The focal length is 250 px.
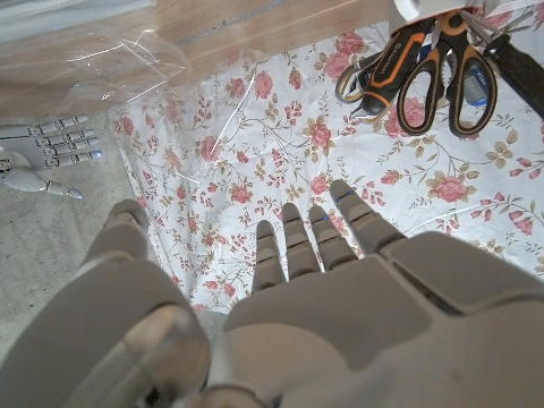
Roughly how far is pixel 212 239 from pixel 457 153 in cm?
80.5

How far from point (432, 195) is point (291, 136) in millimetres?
384

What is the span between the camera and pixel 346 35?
0.601m

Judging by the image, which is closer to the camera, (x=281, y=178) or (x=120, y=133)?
(x=281, y=178)

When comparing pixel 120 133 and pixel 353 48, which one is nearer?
pixel 353 48

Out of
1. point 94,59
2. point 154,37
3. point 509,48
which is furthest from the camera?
point 94,59

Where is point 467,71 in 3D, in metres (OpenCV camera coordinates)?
(0.212, -0.132, 0.284)

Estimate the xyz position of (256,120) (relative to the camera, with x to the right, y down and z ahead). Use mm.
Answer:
(-48, -233, 773)

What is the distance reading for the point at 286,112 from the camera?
72.1 cm

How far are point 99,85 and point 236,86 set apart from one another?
0.362m

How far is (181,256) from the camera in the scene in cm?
115.7

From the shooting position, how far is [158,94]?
87.7 cm

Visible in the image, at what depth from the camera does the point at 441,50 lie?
0.948 ft

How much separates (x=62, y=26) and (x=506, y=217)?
2.680 feet

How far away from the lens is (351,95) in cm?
35.9

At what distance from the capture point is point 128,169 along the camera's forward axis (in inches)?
43.32

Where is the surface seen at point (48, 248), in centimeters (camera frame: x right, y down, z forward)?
(-84.0, 15.5, 91.3)

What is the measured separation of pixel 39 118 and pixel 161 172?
1.412 feet

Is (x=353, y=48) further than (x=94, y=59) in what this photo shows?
Yes

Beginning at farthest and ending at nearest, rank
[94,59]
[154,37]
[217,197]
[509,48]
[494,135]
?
[217,197] → [494,135] → [94,59] → [154,37] → [509,48]

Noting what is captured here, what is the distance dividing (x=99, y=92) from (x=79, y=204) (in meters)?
0.528

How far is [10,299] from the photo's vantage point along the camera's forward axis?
0.805 meters

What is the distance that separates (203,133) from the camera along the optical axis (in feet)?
2.858
